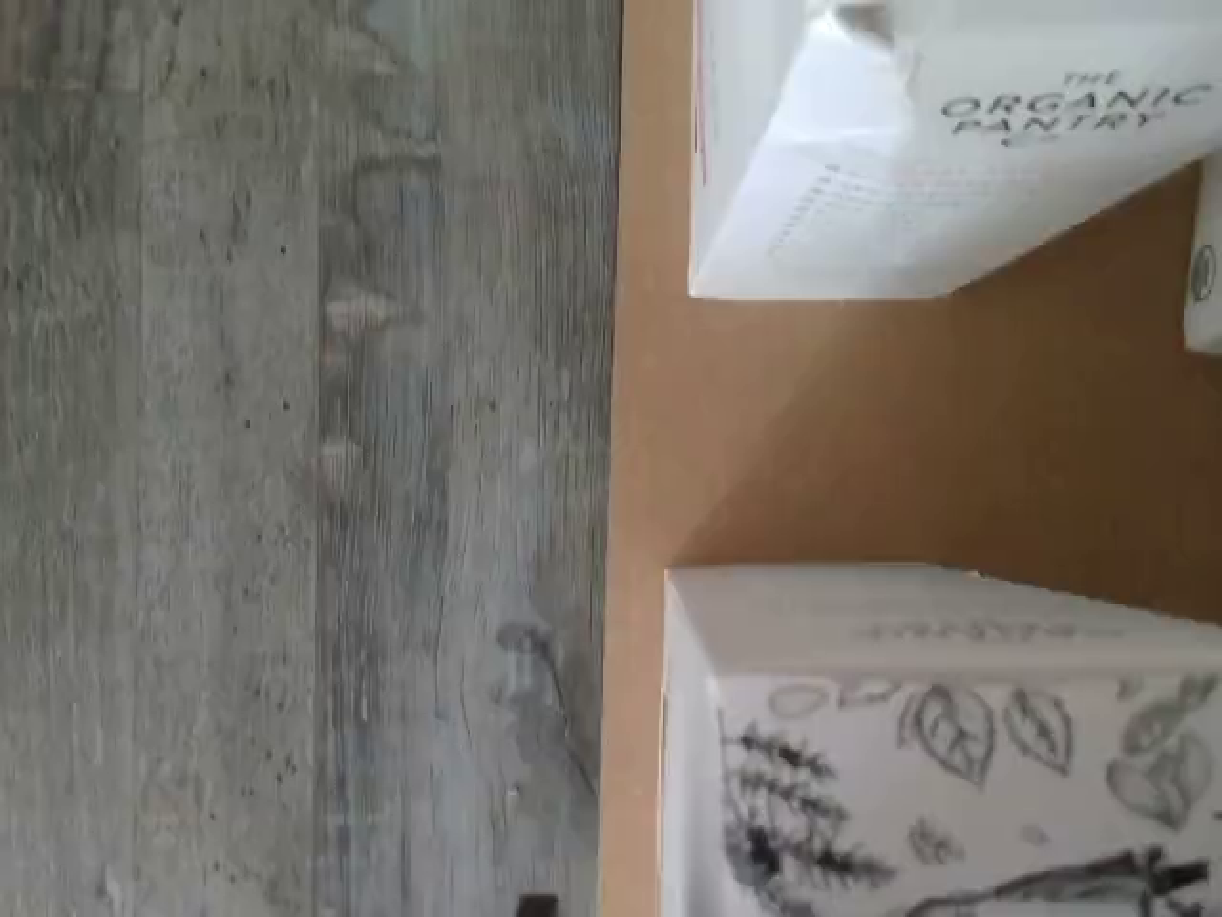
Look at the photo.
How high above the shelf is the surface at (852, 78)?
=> Its height is 0.169 meters.
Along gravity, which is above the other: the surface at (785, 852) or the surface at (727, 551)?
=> The surface at (785, 852) is higher.
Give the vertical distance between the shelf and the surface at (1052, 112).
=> Its height is 0.162 meters.
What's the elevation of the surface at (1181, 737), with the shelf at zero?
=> Its height is 0.187 meters.
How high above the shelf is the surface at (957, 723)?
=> Its height is 0.186 meters.
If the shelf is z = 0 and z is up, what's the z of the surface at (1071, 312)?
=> Its height is 0.000 meters.
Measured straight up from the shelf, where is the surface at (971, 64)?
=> It's 0.175 meters up.
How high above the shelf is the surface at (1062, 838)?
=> It's 0.187 meters up.
